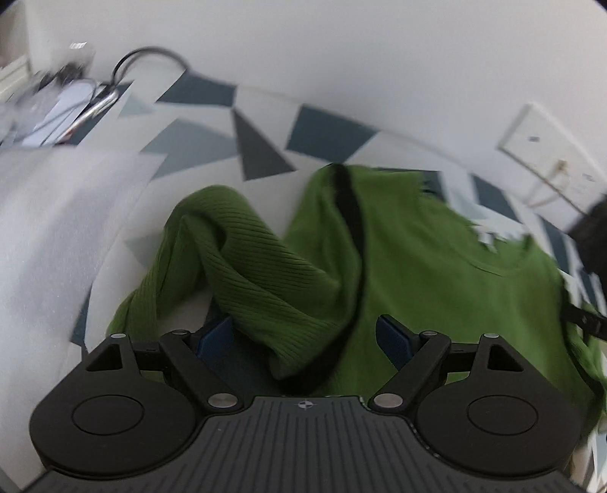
<question>Which sits closer to the camera, pixel (335,13) or pixel (489,220), in this frame?</question>
<answer>pixel (335,13)</answer>
<question>How far is pixel (158,40) from me, looking through this camera? A rough figure will do. Write numbers in words.</question>
<answer>eleven inches</answer>
<question>quick check: pixel (428,179) or pixel (164,202) closer to cam?</question>
<answer>pixel (164,202)</answer>
